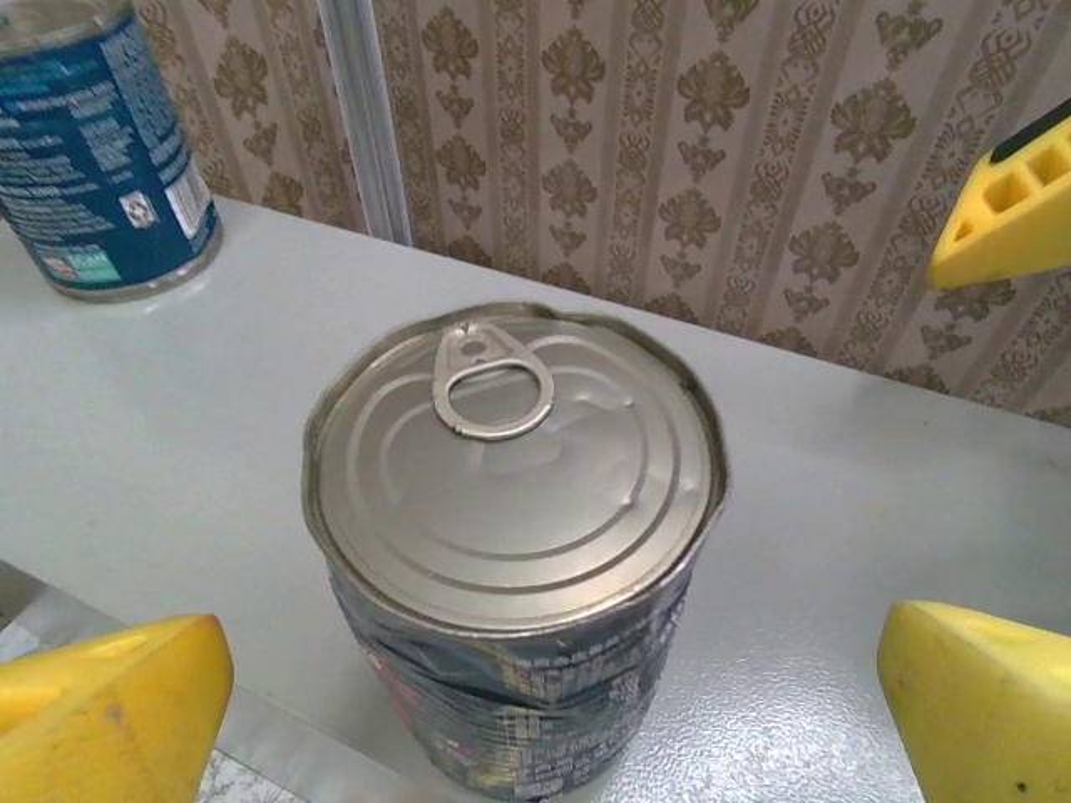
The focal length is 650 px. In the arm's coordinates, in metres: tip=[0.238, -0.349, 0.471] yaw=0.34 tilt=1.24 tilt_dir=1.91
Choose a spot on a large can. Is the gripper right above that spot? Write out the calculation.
Large can: pixel (519, 475)
Going straight down, the gripper lands at: (553, 656)
Offset right in the picture ≈ -0.005 m
Offset up in the picture ≈ 0.027 m
Picture right, in the arm's axes = (cos(yaw), sin(yaw)) = (cos(0.34), sin(0.34)) = (0.943, 0.333)
Picture up, in the arm's axes = (-sin(yaw), cos(yaw)) = (-0.333, 0.943)
Move = offset right × picture right + offset up × picture up = -0.005 × (0.943, 0.333) + 0.027 × (-0.333, 0.943) = (-0.014, 0.024) m
New position = tip + move = (0.238, -0.349) + (-0.014, 0.024) = (0.224, -0.325) m
Length of the move = √((-0.014)² + 0.024²) = 0.028 m
Lined up (within 0.02 m)? 0.028 ≥ 0.02, so no
